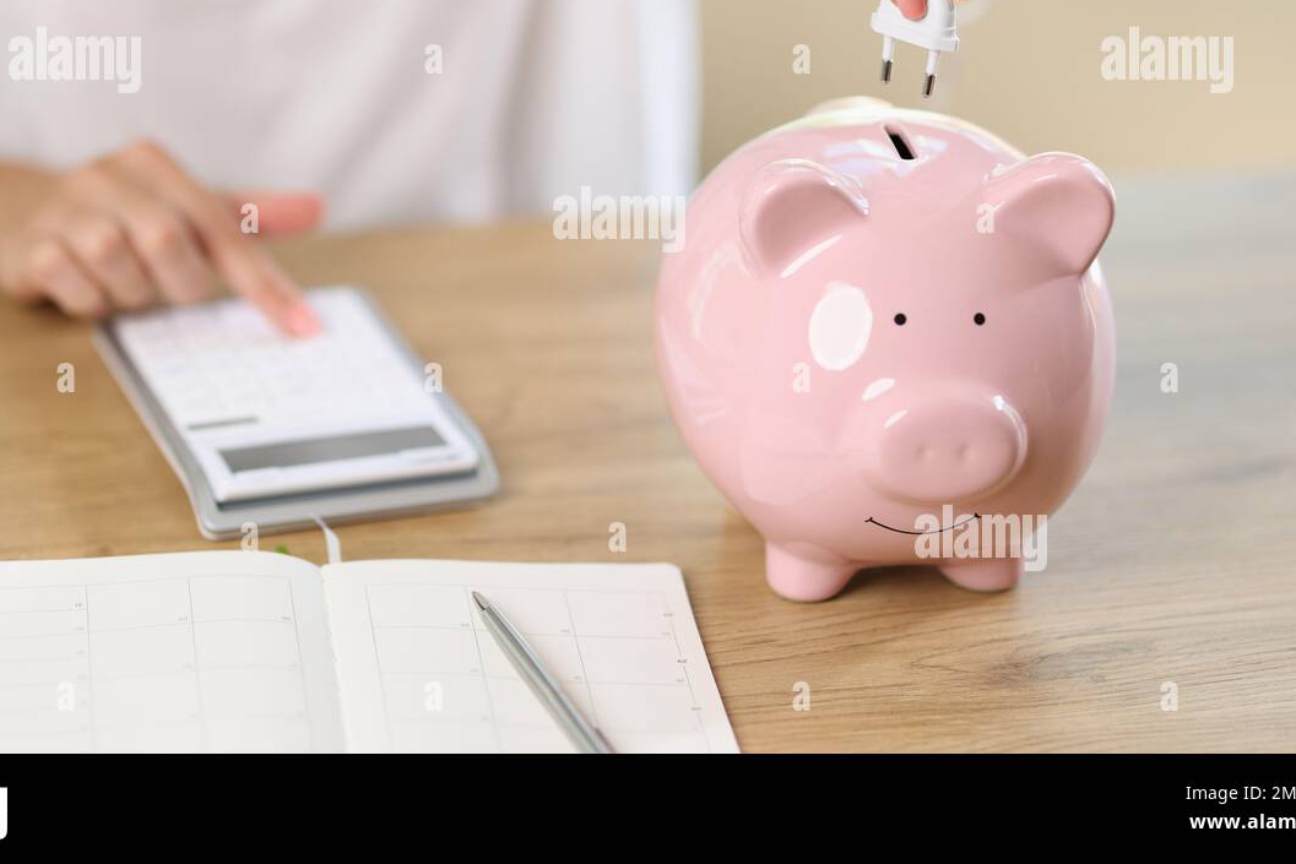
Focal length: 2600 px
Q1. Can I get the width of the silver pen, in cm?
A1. approximately 0.9 cm

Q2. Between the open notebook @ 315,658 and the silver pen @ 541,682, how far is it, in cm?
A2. approximately 7.7 cm

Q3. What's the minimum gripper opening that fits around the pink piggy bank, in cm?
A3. approximately 15.7 cm

